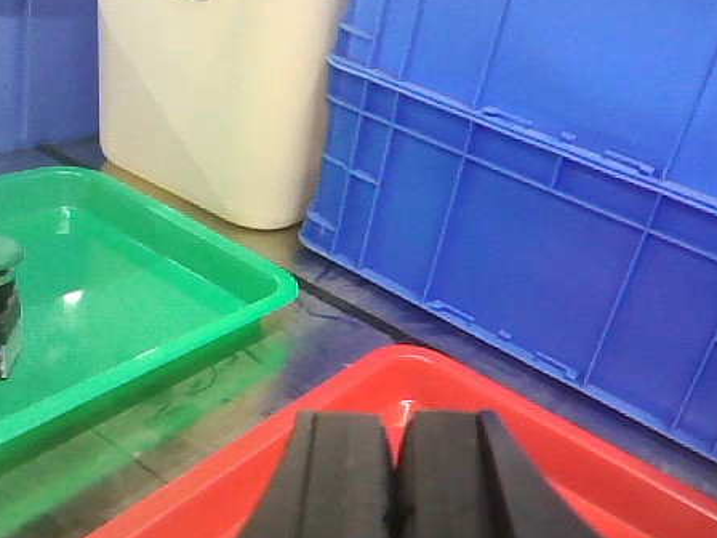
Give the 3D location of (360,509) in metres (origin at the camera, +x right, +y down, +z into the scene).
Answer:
(0.000, 0.028, 0.091)

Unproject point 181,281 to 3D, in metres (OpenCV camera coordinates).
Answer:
(-0.131, 0.009, 0.594)

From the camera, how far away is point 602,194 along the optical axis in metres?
0.514

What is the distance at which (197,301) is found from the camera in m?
0.574

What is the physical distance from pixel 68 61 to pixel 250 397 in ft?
1.383

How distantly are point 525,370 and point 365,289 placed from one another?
0.480ft

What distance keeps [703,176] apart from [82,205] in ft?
1.547

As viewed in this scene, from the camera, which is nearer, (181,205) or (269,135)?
(269,135)

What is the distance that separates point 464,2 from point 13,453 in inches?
15.34

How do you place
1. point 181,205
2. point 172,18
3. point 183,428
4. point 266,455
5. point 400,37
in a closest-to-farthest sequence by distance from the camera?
point 266,455 < point 183,428 < point 400,37 < point 172,18 < point 181,205

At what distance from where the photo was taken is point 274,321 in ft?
1.895

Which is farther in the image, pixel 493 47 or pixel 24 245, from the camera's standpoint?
pixel 24 245

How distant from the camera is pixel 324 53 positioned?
2.050 feet

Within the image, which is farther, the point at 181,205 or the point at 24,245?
the point at 181,205

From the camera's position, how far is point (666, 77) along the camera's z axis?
0.475m

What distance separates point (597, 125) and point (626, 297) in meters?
0.116

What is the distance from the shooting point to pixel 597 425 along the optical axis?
0.536m

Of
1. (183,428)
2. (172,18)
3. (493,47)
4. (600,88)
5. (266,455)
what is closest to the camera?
(266,455)

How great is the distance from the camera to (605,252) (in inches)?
20.67

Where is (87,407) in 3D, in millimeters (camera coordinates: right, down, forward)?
(-141, 72, 423)

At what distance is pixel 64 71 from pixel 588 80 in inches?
19.25

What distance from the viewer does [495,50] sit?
20.99 inches

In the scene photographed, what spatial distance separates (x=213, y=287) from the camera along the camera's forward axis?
0.594 m
